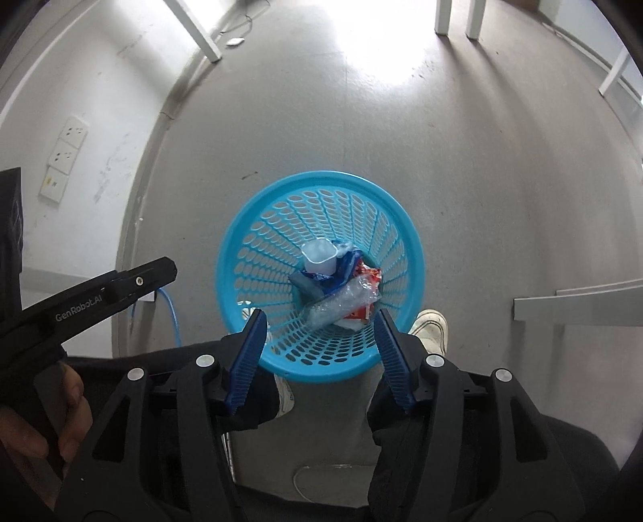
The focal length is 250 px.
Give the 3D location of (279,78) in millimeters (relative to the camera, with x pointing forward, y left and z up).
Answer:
(697, 139, 615)

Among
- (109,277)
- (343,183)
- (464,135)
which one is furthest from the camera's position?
(464,135)

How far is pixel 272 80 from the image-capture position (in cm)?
70.3

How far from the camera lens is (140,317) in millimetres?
631

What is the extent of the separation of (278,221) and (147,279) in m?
0.273

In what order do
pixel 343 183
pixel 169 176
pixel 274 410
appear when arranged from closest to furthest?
pixel 343 183 < pixel 274 410 < pixel 169 176

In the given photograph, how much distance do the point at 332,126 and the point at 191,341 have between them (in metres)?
0.702

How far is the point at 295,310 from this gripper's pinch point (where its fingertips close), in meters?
0.375

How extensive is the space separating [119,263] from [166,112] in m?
0.626

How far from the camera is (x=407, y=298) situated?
0.914 feet

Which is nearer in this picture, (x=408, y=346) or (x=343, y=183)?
(x=408, y=346)

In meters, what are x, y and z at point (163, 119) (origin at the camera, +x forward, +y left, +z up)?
(0.738, 0.628, 0.546)

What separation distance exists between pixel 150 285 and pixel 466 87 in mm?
908

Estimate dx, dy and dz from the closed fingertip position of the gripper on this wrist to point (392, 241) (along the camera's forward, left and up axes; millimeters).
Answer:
(208, -101, 55)

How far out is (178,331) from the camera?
591 millimetres

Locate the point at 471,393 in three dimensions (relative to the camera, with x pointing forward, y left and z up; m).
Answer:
(0.062, -0.051, -0.047)

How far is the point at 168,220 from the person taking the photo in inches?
26.45

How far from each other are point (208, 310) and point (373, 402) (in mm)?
452

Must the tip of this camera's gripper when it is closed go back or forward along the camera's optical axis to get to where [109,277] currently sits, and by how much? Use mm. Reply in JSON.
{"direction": "back", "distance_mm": 43}

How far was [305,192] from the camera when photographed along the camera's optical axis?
34.1cm

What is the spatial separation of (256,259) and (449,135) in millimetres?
571

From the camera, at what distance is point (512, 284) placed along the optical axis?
0.443 metres

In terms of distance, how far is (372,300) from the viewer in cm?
40.9

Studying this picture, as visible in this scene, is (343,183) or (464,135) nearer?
(343,183)

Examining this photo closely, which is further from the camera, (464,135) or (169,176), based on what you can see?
(169,176)

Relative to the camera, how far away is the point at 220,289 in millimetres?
316

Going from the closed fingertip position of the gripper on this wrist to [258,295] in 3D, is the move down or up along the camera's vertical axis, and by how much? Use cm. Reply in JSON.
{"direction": "down", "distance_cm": 2.9}
